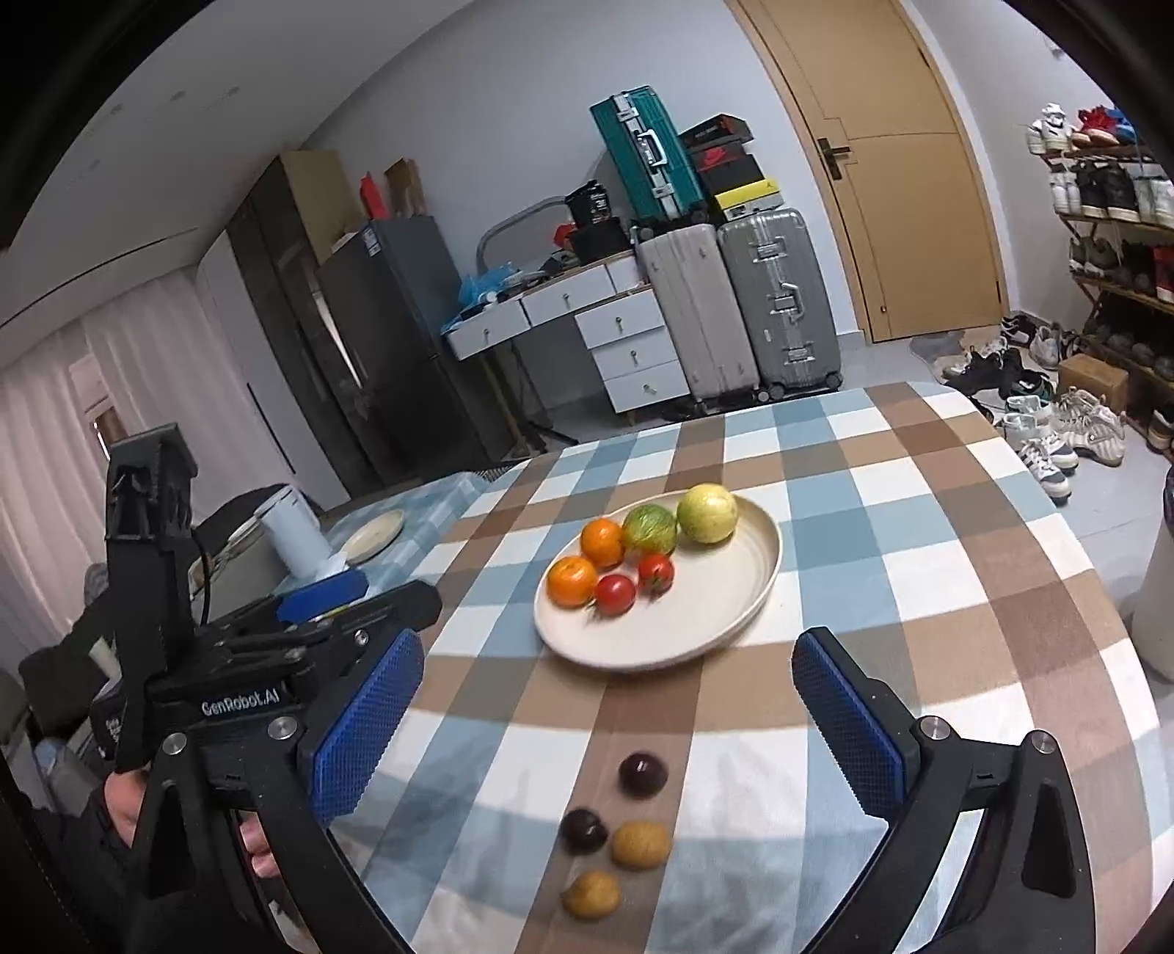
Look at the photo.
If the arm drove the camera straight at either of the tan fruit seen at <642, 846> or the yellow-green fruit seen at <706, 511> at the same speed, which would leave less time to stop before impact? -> the tan fruit
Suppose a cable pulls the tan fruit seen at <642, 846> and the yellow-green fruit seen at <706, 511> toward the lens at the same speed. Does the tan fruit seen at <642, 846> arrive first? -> yes
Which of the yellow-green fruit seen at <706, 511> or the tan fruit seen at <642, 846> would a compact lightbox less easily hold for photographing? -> the yellow-green fruit
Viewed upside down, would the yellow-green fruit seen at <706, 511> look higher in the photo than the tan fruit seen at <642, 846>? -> no
